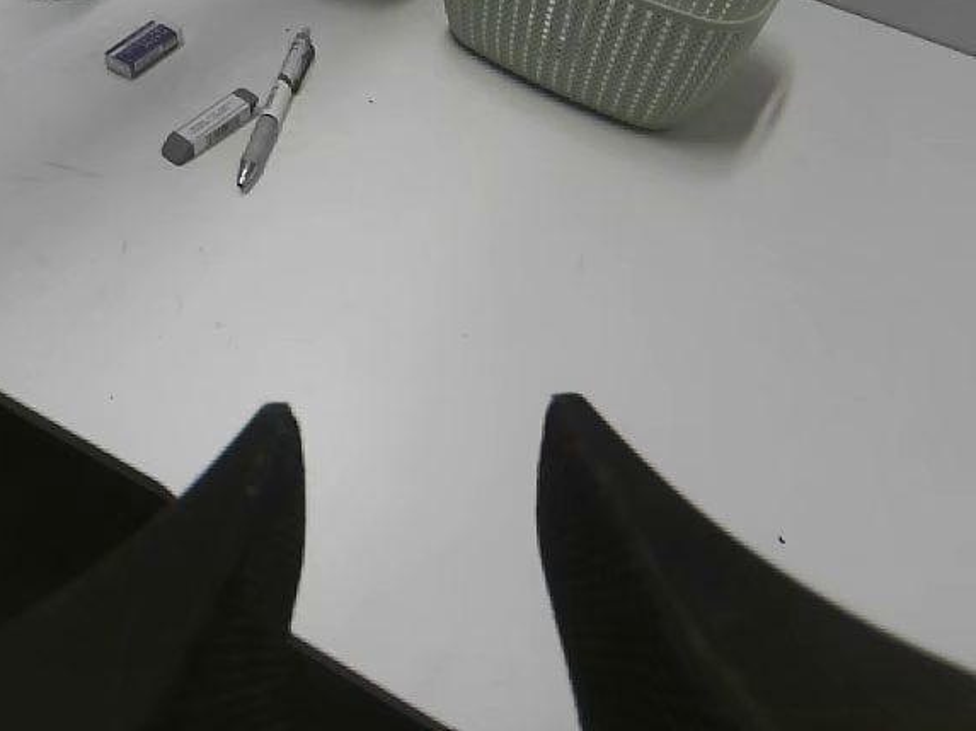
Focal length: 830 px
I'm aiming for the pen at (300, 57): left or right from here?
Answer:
Should be left.
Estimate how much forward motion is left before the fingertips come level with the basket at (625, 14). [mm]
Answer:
Roughly 376 millimetres ahead of the tips.
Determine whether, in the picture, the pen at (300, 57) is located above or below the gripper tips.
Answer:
In the picture, the pen at (300, 57) is above the gripper tips.
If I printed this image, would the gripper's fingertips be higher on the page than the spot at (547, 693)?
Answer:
Yes.
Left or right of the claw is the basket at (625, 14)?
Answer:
Right, no doubt.
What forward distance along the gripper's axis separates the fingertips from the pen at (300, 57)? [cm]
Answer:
Approximately 43.9 centimetres.
